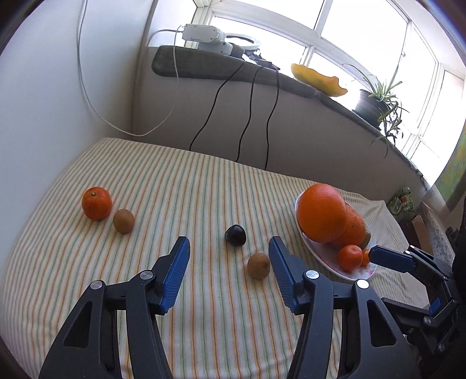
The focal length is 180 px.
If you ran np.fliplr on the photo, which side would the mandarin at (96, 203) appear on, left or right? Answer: right
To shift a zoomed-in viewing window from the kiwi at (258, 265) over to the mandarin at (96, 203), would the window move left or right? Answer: left
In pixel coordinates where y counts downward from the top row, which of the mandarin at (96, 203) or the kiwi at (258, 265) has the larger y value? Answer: the kiwi
